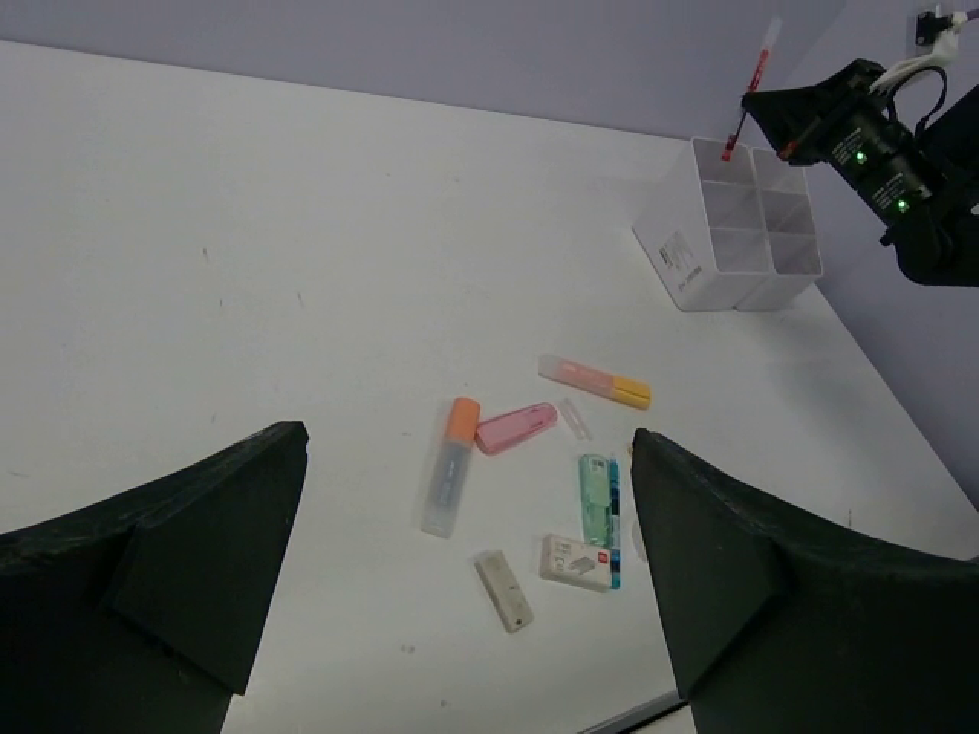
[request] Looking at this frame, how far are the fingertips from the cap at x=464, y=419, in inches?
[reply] Roughly 13.4 in.
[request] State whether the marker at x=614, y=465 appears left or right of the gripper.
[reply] I'd say right.
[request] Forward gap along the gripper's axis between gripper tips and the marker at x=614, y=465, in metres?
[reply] The marker at x=614, y=465: 0.195 m.
